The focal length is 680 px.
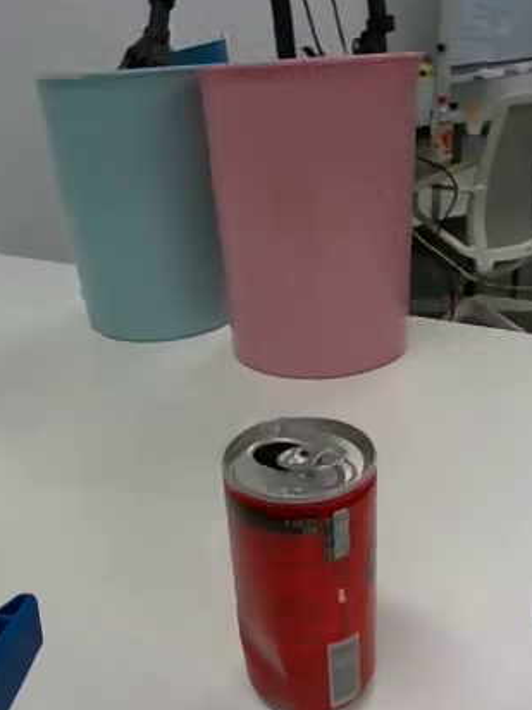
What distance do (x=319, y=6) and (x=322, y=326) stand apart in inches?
106.48

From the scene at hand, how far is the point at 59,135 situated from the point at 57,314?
0.203 meters

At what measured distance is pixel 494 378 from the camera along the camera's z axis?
502 mm

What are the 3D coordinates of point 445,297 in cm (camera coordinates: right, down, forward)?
(76.2, -24.2, 288.8)

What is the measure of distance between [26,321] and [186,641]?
49.4cm

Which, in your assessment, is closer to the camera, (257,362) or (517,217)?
(257,362)

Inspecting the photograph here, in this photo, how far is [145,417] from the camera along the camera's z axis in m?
0.484

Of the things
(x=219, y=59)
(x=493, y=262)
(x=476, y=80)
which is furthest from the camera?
(x=476, y=80)

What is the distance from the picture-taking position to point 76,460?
436 millimetres

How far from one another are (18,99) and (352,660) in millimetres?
1871

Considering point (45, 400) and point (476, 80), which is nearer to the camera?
point (45, 400)

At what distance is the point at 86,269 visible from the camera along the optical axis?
2.042 ft

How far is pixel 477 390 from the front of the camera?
19.15 inches

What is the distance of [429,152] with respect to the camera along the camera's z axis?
7.887 feet

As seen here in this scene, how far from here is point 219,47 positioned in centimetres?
205.3

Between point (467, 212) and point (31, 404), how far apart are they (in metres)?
2.127

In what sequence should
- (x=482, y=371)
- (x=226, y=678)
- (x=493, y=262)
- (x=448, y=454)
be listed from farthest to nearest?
(x=493, y=262) → (x=482, y=371) → (x=448, y=454) → (x=226, y=678)

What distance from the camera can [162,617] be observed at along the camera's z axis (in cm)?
30.0

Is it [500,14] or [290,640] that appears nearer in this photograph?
[290,640]

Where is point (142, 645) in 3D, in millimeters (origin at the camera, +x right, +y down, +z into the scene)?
(-54, 126, 285)

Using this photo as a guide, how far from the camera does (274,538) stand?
0.211 metres

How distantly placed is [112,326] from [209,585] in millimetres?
357

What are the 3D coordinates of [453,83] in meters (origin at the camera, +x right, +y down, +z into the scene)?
(0.962, -1.382, 3.545)
